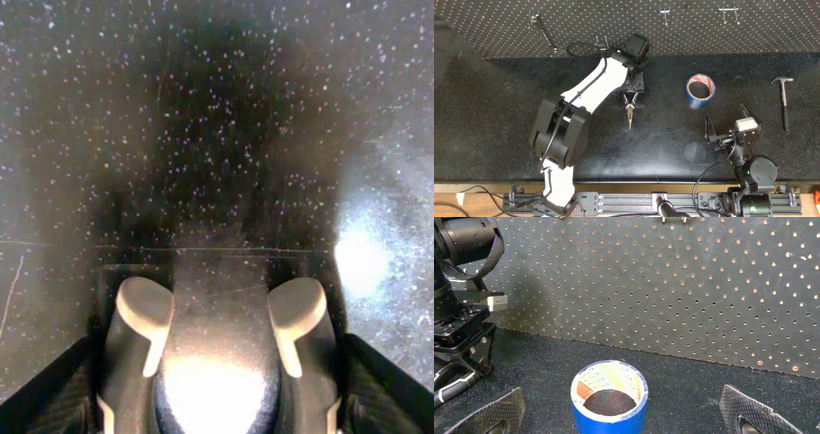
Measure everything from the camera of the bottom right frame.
A straight line from the spot at pixel (746,231) to the blue tape roll at (610,393) would be 11.2 inches long.
The camera depth at the blue tape roll at (610,393) is 11.6 inches.
The estimated depth of the spot at pixel (550,390) from the camera is 11.7 inches.
Depth-wise, of the spot at pixel (816,338) and the spot at pixel (475,312), the nearer is the spot at pixel (475,312).
The segment joining the spot at pixel (703,392) and the spot at pixel (550,390) has a length of 8.7 inches.
The spot at pixel (746,231) sits 10.9 inches from the camera.
For the spot at pixel (472,239) versus the spot at pixel (461,379), the deeper object is the spot at pixel (461,379).
Judging by eye, the spot at pixel (703,392) is 12.0 inches from the camera.
